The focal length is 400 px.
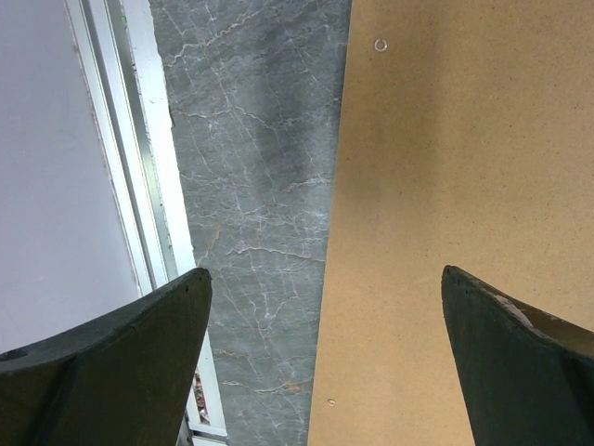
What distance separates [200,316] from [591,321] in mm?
173

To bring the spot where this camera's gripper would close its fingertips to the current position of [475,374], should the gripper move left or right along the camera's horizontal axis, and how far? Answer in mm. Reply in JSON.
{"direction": "right", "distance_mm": 41}

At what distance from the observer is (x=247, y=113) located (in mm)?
183

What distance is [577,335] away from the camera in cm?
7.8

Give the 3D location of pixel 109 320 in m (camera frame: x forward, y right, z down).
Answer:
(0.098, -0.044, 0.023)

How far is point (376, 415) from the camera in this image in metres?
0.239

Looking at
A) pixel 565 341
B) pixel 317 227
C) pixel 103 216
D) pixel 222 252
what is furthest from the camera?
pixel 103 216

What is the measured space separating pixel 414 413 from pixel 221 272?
0.458 feet

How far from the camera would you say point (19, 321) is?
23.1cm

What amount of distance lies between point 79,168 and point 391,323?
21.3cm

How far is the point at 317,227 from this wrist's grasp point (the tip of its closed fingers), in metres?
0.052

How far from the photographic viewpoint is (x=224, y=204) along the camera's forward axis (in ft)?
0.683

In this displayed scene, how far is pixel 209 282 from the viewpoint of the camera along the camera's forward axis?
151 millimetres

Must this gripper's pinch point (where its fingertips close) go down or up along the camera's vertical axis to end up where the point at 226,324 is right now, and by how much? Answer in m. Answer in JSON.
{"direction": "down", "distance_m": 0.042}

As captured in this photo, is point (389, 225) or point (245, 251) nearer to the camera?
point (389, 225)

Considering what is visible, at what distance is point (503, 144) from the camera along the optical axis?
154 mm

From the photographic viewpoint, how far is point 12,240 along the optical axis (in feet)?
0.734

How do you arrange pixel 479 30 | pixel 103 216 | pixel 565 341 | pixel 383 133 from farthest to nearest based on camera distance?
1. pixel 103 216
2. pixel 383 133
3. pixel 479 30
4. pixel 565 341

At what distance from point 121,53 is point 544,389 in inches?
9.07

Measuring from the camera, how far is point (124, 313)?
0.334 feet

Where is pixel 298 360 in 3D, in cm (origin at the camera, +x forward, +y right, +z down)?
(24.3, 0.1, 8.3)

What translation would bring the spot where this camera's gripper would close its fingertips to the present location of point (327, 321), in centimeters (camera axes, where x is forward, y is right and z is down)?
(7.1, 0.7, 3.5)

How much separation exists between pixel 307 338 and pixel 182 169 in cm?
11.6

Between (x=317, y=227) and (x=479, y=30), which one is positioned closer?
(x=479, y=30)

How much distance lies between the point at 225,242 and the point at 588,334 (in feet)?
0.563

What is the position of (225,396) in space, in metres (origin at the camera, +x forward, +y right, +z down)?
(0.277, -0.048, 0.118)

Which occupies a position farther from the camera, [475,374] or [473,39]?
[473,39]
